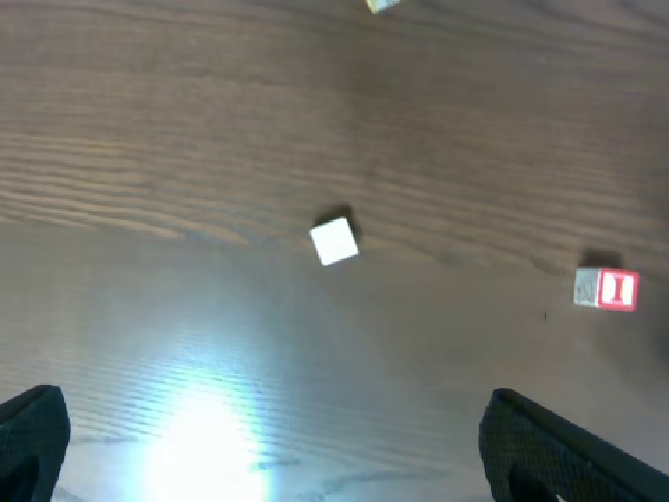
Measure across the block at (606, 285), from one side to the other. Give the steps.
Real span ≈ 3.2 cm
Edge pixels: (604, 308), (608, 267)
Apparent span = √((608 - 604)² + (308 - 267)²) = 41 px
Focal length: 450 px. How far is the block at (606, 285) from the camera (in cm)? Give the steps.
Distance from the camera = focal length · real span / apparent span = 450 · 3.2 / 41 = 35.1 cm
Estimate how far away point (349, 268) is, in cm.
39.1
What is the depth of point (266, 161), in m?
0.40
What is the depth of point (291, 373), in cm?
39.2
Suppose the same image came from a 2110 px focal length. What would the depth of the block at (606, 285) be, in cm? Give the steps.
Distance from the camera = focal length · real span / apparent span = 2110 · 3.2 / 41 = 164.7 cm
